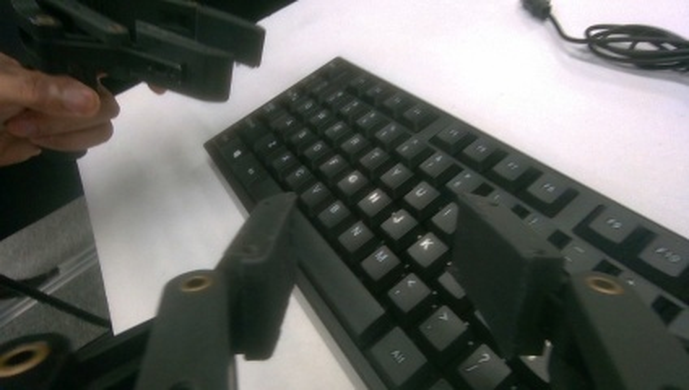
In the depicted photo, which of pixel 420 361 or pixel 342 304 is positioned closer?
pixel 420 361

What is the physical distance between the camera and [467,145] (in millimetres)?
190

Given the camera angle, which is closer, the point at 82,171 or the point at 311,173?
the point at 311,173

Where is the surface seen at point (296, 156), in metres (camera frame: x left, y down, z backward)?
(0.030, -0.024, -0.224)

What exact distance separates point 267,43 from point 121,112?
166 mm

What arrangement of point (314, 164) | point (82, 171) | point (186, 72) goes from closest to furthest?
point (186, 72)
point (314, 164)
point (82, 171)

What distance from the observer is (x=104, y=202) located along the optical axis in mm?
267

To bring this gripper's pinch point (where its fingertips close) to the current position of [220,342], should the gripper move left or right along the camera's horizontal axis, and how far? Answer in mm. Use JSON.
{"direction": "left", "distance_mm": 28}

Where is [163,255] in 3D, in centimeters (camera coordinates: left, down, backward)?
(11.2, 3.8, -21.8)

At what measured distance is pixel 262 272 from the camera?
0.071m

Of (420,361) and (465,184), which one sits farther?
(465,184)

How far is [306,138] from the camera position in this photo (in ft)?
0.737

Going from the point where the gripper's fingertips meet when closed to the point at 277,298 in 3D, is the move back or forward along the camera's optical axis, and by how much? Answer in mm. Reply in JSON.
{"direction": "back", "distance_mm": 34}

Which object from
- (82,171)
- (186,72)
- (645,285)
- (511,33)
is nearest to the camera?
(645,285)

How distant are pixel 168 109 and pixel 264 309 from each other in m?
0.319

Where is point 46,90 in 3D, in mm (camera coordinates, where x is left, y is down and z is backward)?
(147, -52, -173)

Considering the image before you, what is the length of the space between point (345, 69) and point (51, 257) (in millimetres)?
1380

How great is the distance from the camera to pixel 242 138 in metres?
0.247

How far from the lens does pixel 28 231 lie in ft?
4.279

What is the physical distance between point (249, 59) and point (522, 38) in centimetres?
20.8

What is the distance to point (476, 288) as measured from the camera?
87mm

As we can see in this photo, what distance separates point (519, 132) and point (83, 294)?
126.1 centimetres

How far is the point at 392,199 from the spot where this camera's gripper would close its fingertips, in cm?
7.1

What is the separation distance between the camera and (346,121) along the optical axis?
229 millimetres

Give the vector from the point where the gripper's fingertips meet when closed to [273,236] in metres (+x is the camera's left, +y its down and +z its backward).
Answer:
(0.025, 0.003, 0.032)

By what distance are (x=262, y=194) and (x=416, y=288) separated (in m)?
0.106

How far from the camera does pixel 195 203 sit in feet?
0.791
